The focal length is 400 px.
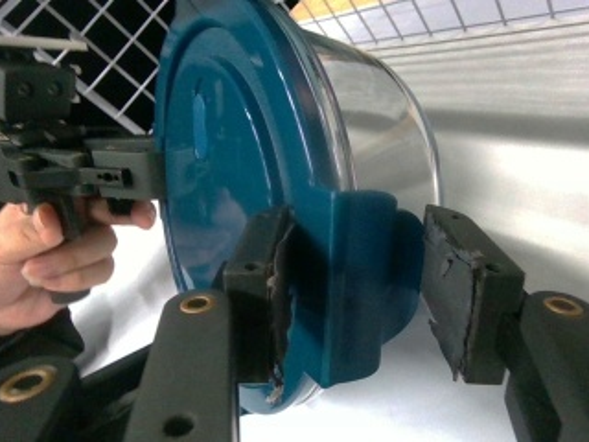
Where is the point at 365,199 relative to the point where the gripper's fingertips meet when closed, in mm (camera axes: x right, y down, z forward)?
(0, -11, -27)

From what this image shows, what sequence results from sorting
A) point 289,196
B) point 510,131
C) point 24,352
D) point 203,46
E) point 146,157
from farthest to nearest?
point 24,352, point 146,157, point 510,131, point 203,46, point 289,196

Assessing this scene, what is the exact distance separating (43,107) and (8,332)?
0.17 meters

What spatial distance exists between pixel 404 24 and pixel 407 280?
24.8 centimetres

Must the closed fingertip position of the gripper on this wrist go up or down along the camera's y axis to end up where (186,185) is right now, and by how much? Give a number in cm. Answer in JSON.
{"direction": "up", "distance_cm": 2.3}

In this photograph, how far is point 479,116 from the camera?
0.619 feet

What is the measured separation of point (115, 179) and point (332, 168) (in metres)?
0.14

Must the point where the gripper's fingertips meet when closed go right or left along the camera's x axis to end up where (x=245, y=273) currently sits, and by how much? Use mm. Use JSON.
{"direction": "left", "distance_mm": 23}

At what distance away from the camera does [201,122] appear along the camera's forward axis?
16.8 cm

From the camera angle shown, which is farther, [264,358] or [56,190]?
[56,190]

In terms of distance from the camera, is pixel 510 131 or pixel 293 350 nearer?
pixel 293 350

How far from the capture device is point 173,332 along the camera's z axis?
0.204 ft

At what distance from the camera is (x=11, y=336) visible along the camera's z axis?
0.30 meters

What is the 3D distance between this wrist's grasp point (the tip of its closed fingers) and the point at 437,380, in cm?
7.6

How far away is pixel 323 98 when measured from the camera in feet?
0.30

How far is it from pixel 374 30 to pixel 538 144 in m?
0.20

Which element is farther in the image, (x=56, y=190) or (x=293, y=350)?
(x=56, y=190)

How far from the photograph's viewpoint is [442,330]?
0.282 feet

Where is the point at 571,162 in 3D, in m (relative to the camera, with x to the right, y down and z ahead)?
(0.105, -0.022, 0.146)

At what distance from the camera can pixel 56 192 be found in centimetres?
21.4

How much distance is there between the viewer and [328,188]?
0.281 feet

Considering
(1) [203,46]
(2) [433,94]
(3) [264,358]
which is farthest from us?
(2) [433,94]

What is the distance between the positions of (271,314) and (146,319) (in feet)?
0.89

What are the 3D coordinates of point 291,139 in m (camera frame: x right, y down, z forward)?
(-0.001, -0.019, 0.091)

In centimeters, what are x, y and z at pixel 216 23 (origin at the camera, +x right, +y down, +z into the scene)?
(-2.3, -5.9, 12.0)

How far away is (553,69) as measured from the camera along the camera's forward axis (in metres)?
0.18

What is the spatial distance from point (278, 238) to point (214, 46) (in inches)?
3.18
